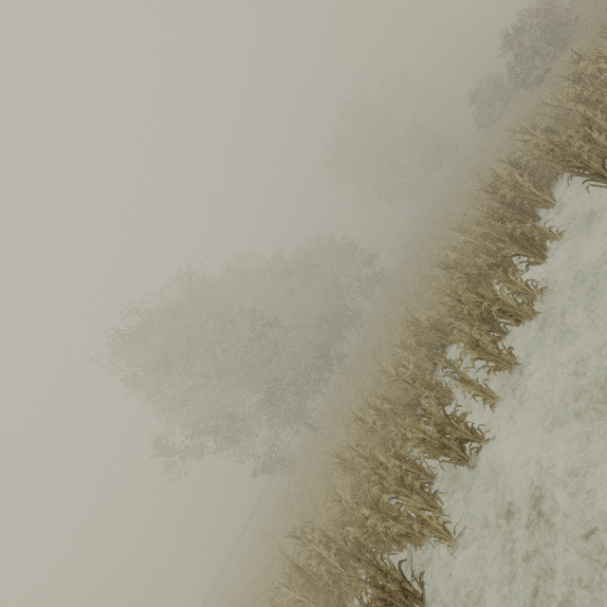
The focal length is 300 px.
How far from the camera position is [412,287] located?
65.6 ft

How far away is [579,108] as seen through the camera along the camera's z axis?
8656 mm

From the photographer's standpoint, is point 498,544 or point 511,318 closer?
point 498,544

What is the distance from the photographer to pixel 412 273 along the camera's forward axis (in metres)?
23.5

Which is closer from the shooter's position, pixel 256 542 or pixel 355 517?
pixel 355 517

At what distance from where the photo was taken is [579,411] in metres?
5.38

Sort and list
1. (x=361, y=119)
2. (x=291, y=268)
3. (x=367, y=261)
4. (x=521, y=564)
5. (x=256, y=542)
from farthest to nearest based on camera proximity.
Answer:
(x=361, y=119) → (x=367, y=261) → (x=291, y=268) → (x=256, y=542) → (x=521, y=564)

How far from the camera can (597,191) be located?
8062 millimetres

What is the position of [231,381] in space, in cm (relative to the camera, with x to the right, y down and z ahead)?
(-543, 594, 2303)

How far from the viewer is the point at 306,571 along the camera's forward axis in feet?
28.4

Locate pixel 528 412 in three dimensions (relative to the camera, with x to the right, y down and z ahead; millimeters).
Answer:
(4708, 2270, 6344)

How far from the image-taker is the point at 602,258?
6.74 meters

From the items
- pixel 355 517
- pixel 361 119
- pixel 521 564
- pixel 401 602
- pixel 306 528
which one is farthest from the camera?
pixel 361 119

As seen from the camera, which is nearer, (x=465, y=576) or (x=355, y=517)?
(x=465, y=576)

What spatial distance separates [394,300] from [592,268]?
18.4 m

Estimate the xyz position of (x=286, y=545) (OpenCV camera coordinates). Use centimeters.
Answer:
(-79, 1150, 1441)
